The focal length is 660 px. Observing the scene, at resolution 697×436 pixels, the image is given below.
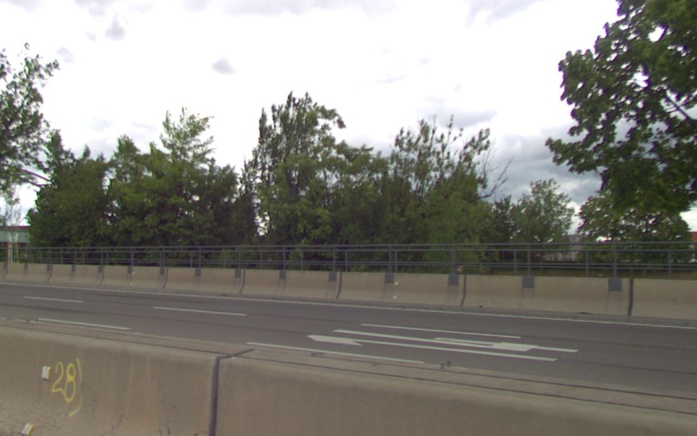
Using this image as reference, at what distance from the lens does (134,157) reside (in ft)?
104

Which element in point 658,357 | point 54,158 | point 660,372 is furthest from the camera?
point 54,158

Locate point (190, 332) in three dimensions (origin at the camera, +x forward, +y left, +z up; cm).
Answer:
(1156, 284, -199)

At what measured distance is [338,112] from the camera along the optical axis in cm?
2445

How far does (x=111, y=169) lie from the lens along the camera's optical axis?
31250mm

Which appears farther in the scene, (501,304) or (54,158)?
(54,158)

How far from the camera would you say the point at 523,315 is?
14.9m

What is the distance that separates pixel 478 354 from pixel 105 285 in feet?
57.6

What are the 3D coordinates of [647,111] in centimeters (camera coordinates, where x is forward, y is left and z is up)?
(1996, -813, 284)

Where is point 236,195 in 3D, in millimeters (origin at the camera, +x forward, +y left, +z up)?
(31764, 5478, 1072)

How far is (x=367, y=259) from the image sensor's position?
23.6 metres

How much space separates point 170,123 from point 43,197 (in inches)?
348

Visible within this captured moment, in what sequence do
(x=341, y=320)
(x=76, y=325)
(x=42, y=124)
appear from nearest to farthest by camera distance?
1. (x=76, y=325)
2. (x=341, y=320)
3. (x=42, y=124)

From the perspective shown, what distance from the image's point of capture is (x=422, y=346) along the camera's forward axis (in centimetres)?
1024

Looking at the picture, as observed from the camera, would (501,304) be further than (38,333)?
Yes

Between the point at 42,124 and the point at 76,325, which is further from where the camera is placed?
the point at 42,124

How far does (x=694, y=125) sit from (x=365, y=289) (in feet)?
35.4

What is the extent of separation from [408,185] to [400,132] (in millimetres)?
3114

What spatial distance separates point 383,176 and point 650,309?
15.3m

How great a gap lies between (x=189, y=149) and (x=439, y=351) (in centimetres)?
2089

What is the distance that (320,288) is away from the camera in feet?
61.0

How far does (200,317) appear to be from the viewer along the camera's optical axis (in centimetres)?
1404

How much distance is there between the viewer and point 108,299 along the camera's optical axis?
19280 millimetres
